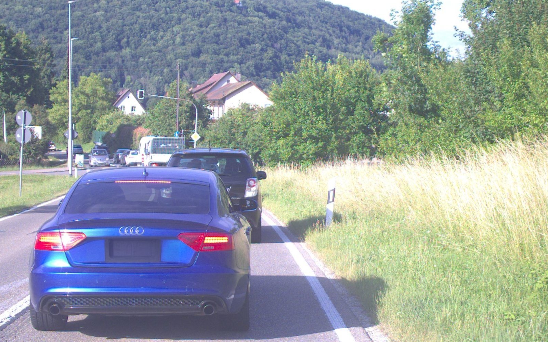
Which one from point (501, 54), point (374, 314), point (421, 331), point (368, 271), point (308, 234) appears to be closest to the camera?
point (421, 331)

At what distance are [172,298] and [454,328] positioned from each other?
93.3 inches

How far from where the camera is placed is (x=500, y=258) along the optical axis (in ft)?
44.8

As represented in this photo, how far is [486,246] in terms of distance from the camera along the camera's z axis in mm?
15785

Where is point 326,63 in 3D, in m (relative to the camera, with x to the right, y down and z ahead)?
(2.81, -5.81, 63.44)

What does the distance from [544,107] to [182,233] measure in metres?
17.3

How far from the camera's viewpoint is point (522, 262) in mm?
13173

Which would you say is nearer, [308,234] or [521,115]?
[308,234]

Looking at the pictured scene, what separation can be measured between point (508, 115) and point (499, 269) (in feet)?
48.4

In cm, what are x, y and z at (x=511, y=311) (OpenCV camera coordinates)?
(195, 115, 965)

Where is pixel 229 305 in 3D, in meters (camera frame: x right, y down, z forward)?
(-0.34, 1.01, 8.88)

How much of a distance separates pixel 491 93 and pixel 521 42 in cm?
220

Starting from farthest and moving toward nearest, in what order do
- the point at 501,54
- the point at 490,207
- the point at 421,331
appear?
the point at 501,54 > the point at 490,207 > the point at 421,331

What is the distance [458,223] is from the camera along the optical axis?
57.1 ft

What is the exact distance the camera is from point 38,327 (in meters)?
9.44

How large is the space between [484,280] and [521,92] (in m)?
15.0

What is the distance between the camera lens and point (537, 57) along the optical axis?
26.4 m

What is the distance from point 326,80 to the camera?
62.3m

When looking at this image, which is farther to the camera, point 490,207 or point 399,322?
point 490,207

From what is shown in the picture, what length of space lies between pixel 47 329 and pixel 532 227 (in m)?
6.09

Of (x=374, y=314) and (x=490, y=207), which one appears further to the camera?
(x=490, y=207)

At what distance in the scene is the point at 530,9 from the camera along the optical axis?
1120 inches

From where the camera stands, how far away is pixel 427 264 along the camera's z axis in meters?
13.6
